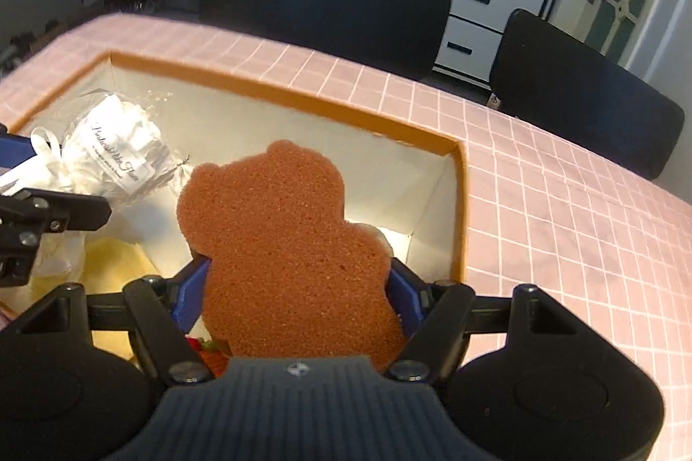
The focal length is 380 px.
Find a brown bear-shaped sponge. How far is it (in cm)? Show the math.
Pixel: (296, 280)
Edge pixels: (205, 286), (378, 241)
Apparent size = √((378 - 205)² + (286 - 241)²) = 179 px
Physical size ≈ 6.0 cm
Depth = focal length × physical size / apparent size = 380 × 6.0 / 179 = 12.7 cm
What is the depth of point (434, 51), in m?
0.538
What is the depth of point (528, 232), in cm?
34.0
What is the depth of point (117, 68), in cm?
28.3
